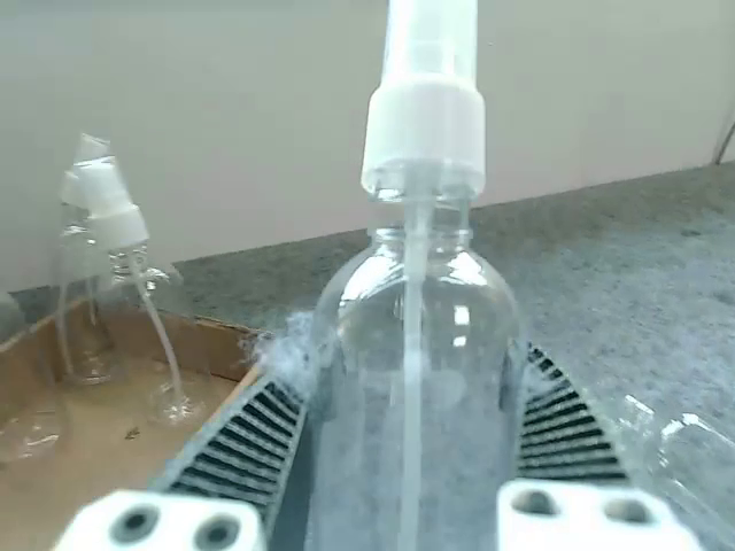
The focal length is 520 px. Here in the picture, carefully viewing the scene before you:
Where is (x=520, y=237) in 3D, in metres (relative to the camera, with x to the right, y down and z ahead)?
(0.140, -0.035, 0.474)

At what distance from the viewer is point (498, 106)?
492 mm

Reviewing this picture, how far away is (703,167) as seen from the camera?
24.09 inches

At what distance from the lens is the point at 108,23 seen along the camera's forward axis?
1.194 feet

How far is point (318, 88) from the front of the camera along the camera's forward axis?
1.415ft

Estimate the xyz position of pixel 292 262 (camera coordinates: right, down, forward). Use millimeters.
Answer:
(-66, -11, 451)

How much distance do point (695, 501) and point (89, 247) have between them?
13.51 inches

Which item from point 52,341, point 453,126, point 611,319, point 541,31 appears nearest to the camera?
point 453,126

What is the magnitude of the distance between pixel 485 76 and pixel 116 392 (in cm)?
39.5

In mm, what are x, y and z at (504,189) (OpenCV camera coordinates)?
(142, -88, 538)

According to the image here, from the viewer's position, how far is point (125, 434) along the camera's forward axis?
11.36 inches

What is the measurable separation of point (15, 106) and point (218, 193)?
15.4 centimetres

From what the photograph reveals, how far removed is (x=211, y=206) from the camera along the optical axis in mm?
449

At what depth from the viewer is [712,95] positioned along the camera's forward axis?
0.57 metres

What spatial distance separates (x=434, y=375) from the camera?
99mm

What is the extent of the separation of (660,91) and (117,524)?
24.63 inches

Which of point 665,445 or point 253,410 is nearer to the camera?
point 253,410

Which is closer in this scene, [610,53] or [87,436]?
[87,436]

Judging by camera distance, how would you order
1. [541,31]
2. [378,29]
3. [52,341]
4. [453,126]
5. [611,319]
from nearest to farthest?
[453,126] < [52,341] < [611,319] < [378,29] < [541,31]

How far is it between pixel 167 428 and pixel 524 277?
28.2 cm

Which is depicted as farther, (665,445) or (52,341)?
(52,341)

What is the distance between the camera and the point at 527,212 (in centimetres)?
51.9

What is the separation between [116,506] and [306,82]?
400mm
